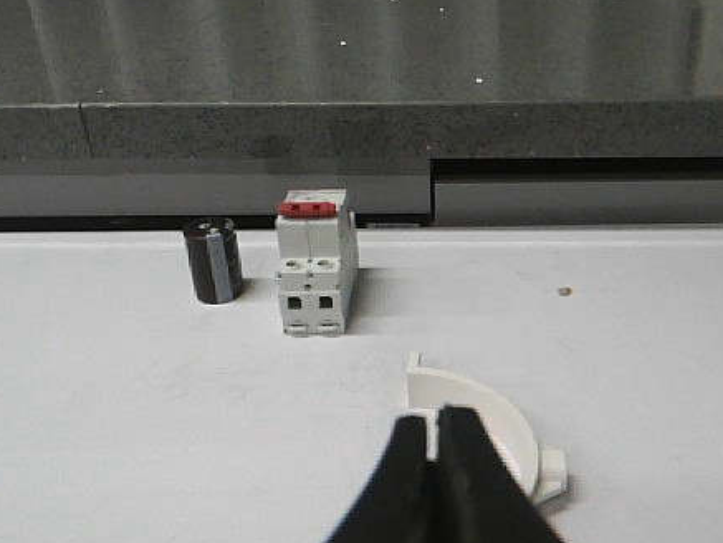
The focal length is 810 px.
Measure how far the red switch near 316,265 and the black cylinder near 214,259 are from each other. 7.4 cm
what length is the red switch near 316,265 8.3 cm
